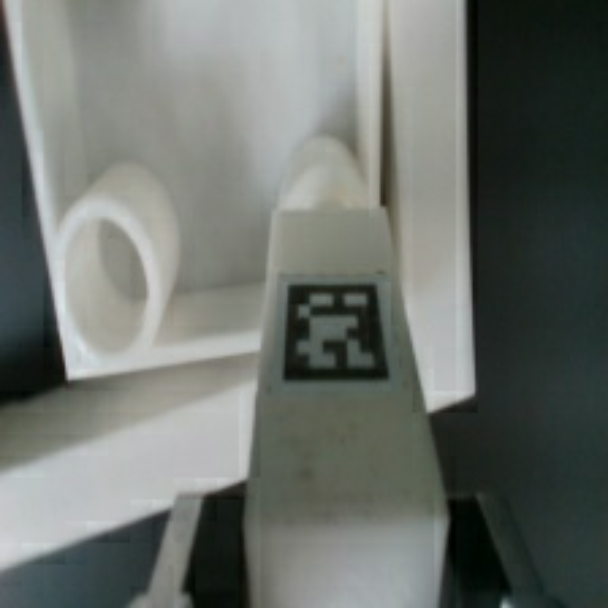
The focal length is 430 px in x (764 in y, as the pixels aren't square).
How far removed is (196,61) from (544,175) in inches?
5.01

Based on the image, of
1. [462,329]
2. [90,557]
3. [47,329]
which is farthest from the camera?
[90,557]

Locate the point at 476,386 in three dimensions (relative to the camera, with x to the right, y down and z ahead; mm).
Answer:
(70, 20, 178)

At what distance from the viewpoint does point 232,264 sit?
16.0cm

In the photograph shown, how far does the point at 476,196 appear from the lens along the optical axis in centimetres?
16.1

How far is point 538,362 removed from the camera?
0.581ft

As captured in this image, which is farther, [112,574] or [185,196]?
[112,574]

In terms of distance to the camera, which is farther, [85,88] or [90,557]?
[90,557]

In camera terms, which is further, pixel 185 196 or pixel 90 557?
pixel 90 557

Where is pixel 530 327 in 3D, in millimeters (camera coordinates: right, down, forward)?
(90, 6, 173)

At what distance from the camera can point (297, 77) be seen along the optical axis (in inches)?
5.76

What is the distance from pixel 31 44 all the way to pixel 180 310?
0.214 ft

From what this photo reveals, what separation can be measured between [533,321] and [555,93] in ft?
0.165

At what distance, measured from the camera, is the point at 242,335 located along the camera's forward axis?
148 mm

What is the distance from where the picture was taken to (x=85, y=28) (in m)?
0.140

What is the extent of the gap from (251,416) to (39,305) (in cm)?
8.7

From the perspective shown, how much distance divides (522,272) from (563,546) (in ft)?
0.274

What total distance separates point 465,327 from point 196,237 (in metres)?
0.095

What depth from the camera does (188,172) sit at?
0.152m

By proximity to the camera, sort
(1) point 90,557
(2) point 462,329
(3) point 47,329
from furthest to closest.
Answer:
(1) point 90,557 > (3) point 47,329 > (2) point 462,329

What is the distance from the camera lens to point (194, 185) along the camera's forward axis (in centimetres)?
15.3

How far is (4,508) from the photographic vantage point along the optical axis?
14.7 cm

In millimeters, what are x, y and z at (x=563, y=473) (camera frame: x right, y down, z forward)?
(112, 43, 190)
